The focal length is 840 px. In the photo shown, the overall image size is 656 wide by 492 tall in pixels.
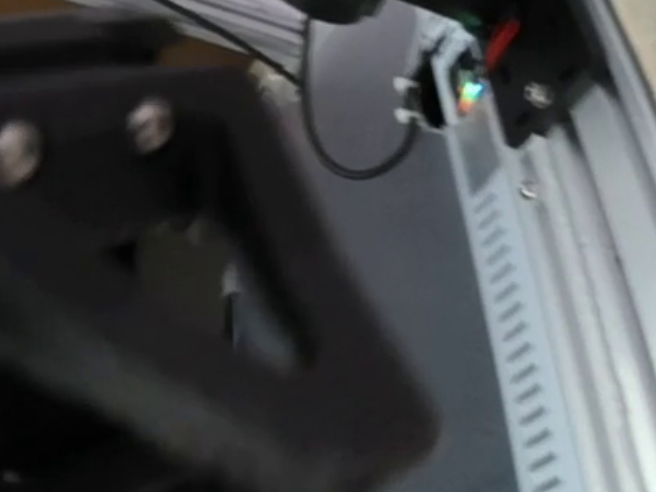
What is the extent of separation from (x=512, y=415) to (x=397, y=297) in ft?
0.437

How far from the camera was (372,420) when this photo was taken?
8.1 centimetres

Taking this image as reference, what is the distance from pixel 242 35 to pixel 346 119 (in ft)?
0.627

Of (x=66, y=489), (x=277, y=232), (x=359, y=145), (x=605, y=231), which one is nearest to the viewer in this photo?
(x=277, y=232)

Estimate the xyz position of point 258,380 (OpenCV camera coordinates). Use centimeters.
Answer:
(-0.7, 1.3, 8.3)

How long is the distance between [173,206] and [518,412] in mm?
295

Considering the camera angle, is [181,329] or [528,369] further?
[528,369]

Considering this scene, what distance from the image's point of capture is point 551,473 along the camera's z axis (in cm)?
35.5

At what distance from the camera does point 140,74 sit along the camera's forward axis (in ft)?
0.385

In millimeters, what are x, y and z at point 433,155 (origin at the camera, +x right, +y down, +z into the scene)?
(63, -54, 498)

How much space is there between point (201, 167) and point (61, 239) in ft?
0.114

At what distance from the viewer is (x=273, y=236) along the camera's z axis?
0.105 m

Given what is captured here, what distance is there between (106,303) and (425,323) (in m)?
0.392

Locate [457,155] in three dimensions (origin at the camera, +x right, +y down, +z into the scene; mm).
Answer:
(74, -51, 474)

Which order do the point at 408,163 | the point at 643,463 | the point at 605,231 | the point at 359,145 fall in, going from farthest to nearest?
the point at 359,145 → the point at 408,163 → the point at 605,231 → the point at 643,463

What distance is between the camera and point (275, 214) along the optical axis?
108mm

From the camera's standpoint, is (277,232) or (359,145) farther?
(359,145)

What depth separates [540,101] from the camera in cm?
39.9

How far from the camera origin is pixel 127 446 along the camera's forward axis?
0.513ft

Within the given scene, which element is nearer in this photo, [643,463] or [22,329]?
[22,329]

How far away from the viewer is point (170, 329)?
0.087 metres

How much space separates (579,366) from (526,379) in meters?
0.034

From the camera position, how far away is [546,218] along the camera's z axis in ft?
1.294
